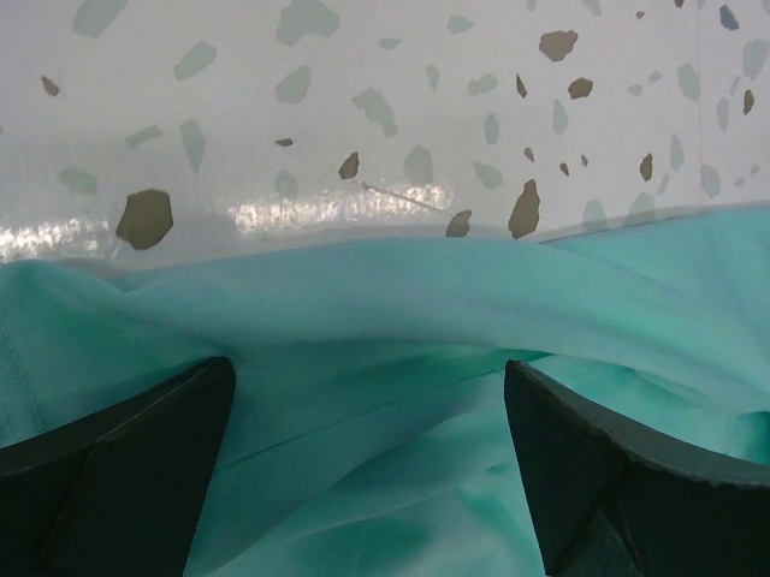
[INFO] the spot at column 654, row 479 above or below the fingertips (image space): below
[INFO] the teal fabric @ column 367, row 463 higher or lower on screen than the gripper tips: lower
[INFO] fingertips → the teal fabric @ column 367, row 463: 4 cm
